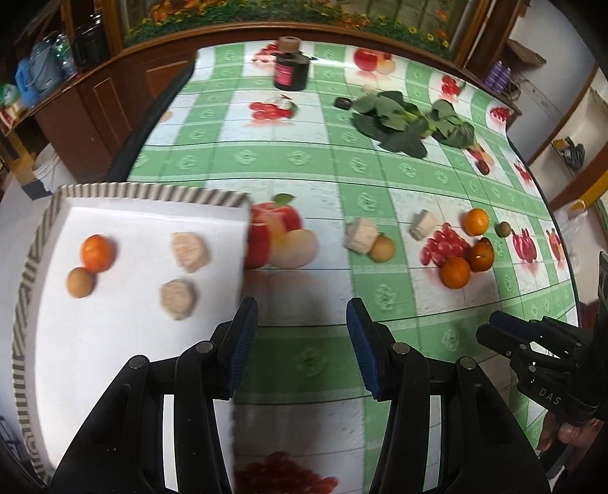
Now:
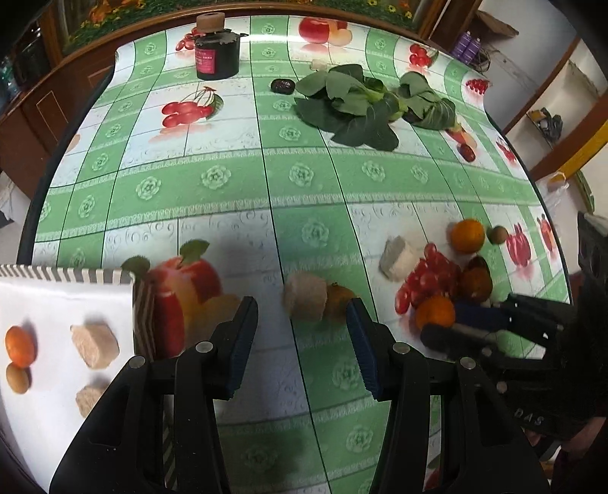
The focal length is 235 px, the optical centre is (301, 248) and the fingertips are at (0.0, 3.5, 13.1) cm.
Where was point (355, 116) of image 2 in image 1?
[396, 130]
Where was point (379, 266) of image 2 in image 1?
[409, 229]
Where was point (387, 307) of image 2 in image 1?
[414, 256]
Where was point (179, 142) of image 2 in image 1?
[268, 131]
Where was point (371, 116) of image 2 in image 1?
[407, 132]
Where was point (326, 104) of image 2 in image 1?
[375, 120]
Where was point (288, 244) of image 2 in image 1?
[348, 205]
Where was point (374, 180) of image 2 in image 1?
[407, 176]
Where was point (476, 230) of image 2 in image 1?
[481, 217]
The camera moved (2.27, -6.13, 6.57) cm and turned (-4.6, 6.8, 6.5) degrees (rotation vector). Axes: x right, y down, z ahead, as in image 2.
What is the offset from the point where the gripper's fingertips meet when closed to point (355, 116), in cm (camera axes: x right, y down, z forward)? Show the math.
In image 1: (396, 130)
Lens distortion: too large to triangulate
Estimated depth ≈ 20.4 cm
Right of the camera ≈ 5.5 cm
Down from the camera ≈ -13.2 cm
From the fingertips = (right, down, depth) - fingertips = (5.5, -13.2, 20.4) - (0.0, 3.5, 13.1) = (5.5, -16.7, 7.3) cm
Between the fingers? no
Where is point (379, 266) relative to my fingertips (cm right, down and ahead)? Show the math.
In image 1: (409, 229)
Lens distortion: small
With the camera's turn undone = (409, 229) rotated by (4.6, -6.8, -6.5) degrees = (374, 201)
Shift in y = 201 - 266 = -65 px
Pixels from centre = 201 - 248 = -47 px
Depth = (focal length × move down - pixels from centre × move ahead) / shift = (235 × (-6.13) - (-47) × 6.57) / (-65) = (-1440.55 - (-308.79)) / (-65) = -1131.76 / (-65) = 17.4 cm
Right of the camera ≈ 6.0 cm
Down from the camera ≈ 1.4 cm
From the fingertips = (right, down, depth) - fingertips = (6.0, 1.4, 17.4) - (0.0, 3.5, 13.1) = (6.0, -2.1, 4.3) cm
Between the fingers? no
